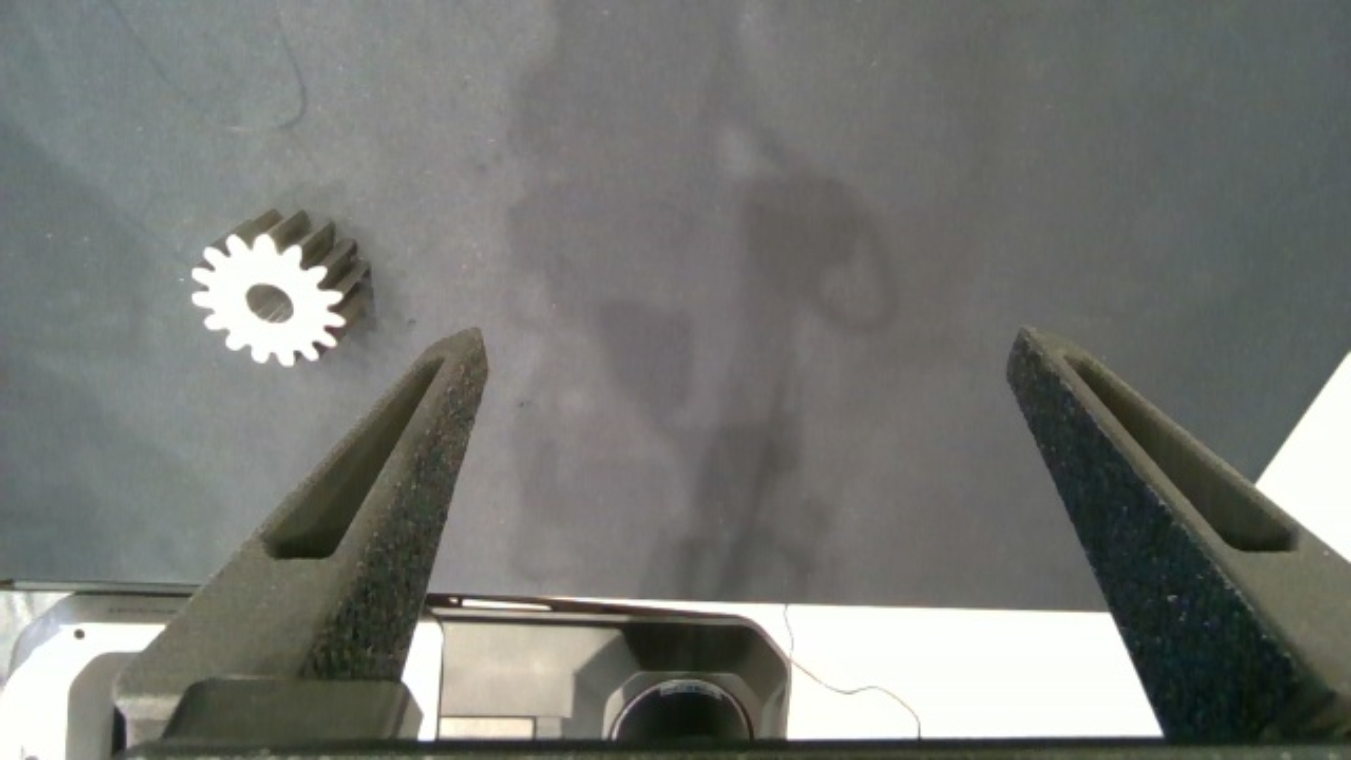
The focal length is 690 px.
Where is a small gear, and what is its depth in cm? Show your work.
Pixel: (283, 277)
Endpoints: (226, 341), (335, 232)
Apparent span = √((335 - 226)² + (341 - 232)²) = 154 px
True span ≈ 5.4 cm
Depth = focal length · true span / apparent span = 690 · 5.4 / 154 = 24.2 cm
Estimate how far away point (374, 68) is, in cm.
23.1
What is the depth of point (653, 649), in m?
0.440
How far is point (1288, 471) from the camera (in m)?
0.358
